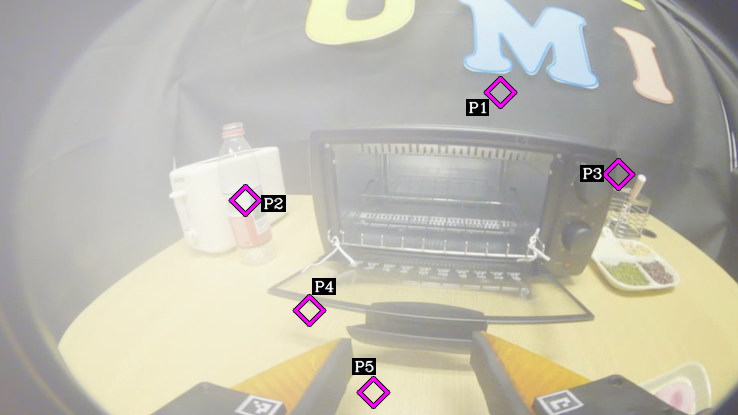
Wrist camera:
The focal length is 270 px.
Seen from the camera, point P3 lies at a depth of 45 cm.
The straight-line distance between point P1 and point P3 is 41 cm.
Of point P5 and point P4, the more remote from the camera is point P4.
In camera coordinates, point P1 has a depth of 50 cm.
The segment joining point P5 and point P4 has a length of 14 cm.
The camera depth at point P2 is 34 cm.
